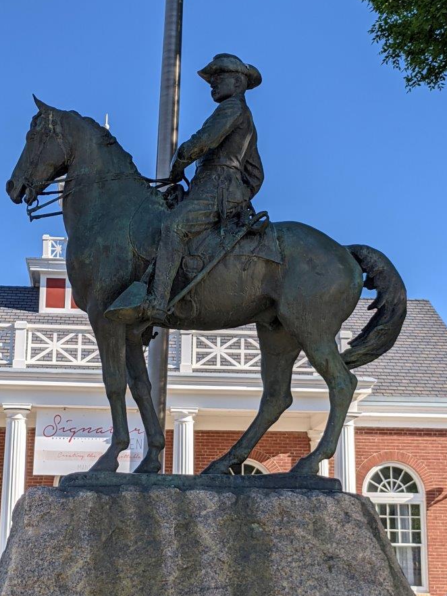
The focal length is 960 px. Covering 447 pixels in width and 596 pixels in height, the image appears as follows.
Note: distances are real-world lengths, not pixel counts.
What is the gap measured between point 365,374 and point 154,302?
18.9m

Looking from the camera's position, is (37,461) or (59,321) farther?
(59,321)

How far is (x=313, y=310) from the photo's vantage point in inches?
220

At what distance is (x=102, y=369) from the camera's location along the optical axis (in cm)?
548

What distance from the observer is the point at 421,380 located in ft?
78.5

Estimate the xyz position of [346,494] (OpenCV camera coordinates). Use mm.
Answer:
(671, 1067, 5197)

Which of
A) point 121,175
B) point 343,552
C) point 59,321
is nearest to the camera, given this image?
point 343,552

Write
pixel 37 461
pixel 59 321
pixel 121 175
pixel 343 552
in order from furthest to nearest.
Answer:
pixel 59 321 > pixel 37 461 > pixel 121 175 > pixel 343 552

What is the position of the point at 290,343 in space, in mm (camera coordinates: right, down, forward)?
(411, 281, 5913)

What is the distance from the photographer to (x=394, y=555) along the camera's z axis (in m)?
5.40

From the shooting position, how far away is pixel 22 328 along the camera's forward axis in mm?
20721

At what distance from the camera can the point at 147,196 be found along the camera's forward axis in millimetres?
5845

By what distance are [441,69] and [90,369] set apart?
39.0 feet

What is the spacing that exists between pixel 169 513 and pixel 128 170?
218 cm

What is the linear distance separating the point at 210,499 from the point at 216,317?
1151 millimetres

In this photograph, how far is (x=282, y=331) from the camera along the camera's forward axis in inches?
232

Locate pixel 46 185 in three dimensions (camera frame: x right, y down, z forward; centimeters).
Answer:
(-110, -70, 595)

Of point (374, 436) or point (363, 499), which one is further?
point (374, 436)

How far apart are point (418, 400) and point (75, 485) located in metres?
18.4

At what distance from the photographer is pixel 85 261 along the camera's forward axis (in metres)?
5.59

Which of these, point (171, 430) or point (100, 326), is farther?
point (171, 430)

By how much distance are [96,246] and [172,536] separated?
1745mm

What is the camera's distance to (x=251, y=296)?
563 centimetres
